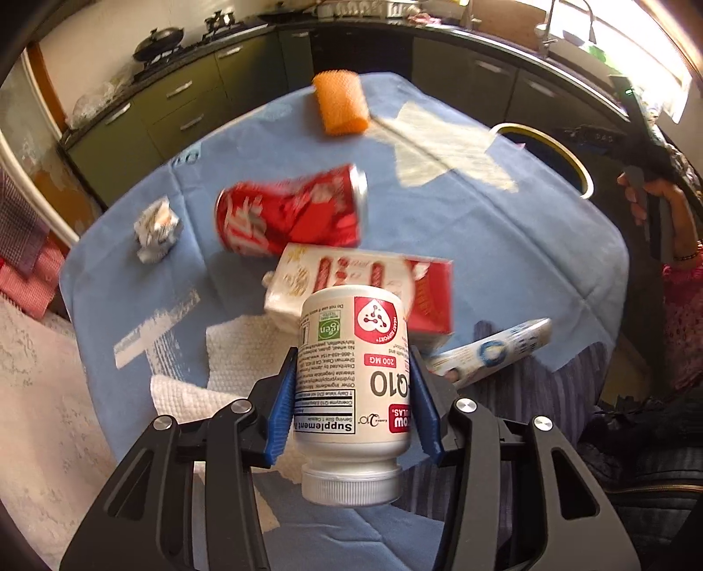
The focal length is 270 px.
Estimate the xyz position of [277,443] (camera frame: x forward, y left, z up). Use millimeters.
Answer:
(71, 22, -47)

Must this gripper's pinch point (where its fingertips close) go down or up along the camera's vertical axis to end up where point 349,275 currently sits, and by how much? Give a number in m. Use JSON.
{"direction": "up", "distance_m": 0.044}

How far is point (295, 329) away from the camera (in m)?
0.172

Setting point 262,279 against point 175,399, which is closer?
point 175,399

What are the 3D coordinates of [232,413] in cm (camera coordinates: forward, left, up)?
(7.0, 3.5, -3.8)

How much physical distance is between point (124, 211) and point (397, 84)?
47.2 centimetres

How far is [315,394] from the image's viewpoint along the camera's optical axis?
0.084m

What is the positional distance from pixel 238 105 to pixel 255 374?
1.580 metres

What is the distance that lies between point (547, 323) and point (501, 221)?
12.3 centimetres

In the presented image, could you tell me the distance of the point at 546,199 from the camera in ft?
0.800

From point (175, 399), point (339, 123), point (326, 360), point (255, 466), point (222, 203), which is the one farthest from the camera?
point (339, 123)

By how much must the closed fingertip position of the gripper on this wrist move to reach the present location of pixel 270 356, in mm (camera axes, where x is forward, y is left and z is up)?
(44, 53, -11)

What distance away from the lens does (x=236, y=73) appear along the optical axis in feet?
3.284

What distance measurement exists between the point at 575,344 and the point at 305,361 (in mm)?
221

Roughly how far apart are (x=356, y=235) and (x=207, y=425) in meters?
0.150

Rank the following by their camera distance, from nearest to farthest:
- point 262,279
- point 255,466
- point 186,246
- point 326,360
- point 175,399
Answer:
point 255,466 < point 326,360 < point 175,399 < point 262,279 < point 186,246

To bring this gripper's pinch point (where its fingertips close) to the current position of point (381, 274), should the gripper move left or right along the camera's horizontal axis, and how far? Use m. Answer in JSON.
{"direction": "right", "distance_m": 0.020}

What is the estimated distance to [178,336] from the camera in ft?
0.619

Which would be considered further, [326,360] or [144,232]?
[144,232]

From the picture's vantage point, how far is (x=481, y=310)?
18.8cm

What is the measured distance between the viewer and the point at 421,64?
709mm

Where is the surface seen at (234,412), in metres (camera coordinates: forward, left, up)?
(0.071, 0.035, -0.037)

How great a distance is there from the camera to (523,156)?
0.926 feet

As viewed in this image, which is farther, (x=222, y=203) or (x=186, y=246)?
(x=186, y=246)

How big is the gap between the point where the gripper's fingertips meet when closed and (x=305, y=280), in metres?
0.061

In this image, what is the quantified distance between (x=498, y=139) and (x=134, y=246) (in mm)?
494

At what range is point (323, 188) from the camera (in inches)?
6.68
